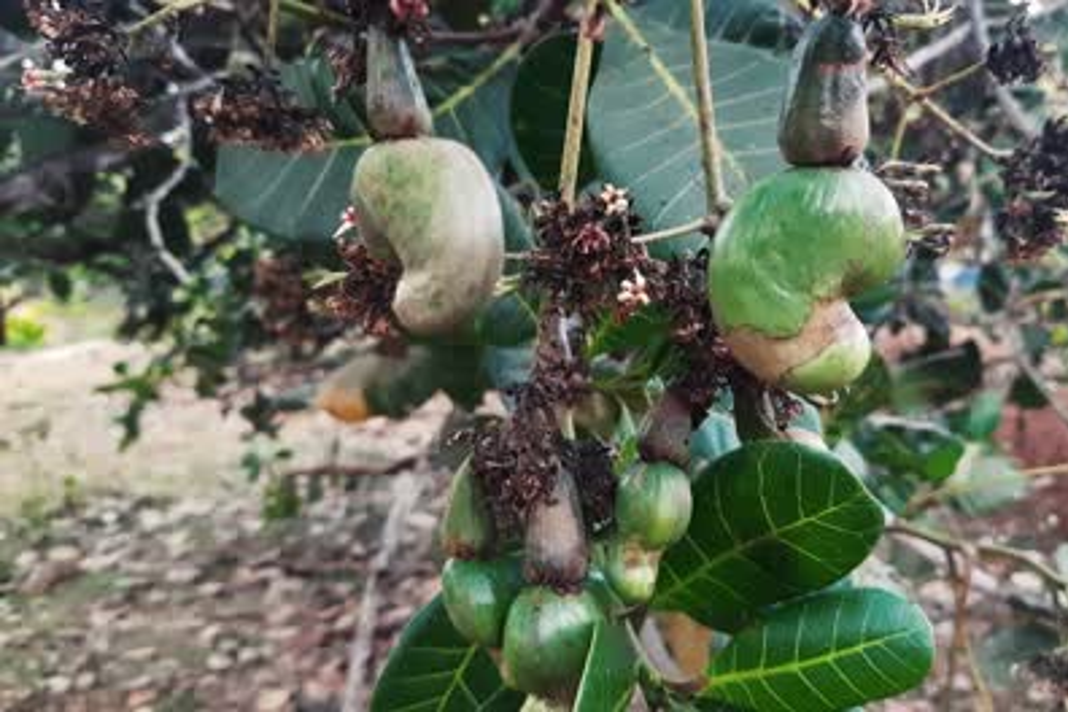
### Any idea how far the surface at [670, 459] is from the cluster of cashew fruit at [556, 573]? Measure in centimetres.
Straight line: 3.1 centimetres.

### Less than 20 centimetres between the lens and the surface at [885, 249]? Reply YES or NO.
NO

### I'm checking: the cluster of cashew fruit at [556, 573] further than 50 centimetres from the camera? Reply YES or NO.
NO

